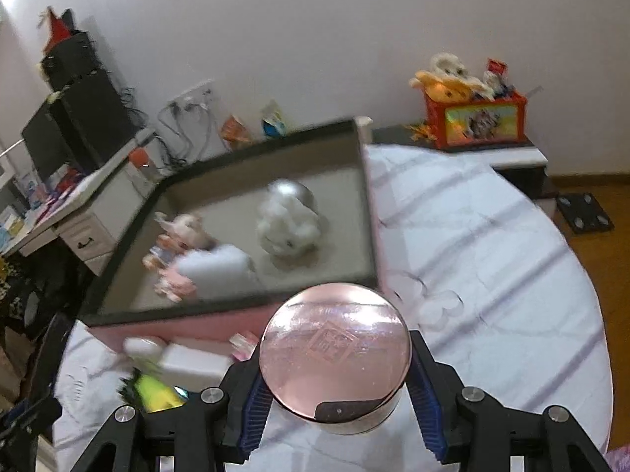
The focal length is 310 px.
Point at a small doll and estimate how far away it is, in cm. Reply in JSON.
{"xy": [176, 238], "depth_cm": 27.2}
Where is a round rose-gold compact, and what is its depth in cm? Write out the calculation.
Location: (336, 352)
Opposite edges: (270, 391), (399, 314)
Apparent size = sqrt((399 - 270)**2 + (391 - 314)**2) = 150 px
Real size ~ 4.5 cm
Depth = focal length * real size / apparent size = 310 * 4.5 / 150 = 9.3 cm
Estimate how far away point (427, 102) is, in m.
0.92
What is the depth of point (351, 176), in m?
0.33
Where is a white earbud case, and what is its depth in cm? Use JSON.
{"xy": [144, 347], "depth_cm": 19.6}
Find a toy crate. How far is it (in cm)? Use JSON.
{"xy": [475, 120], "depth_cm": 82.4}
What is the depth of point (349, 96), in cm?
102.9
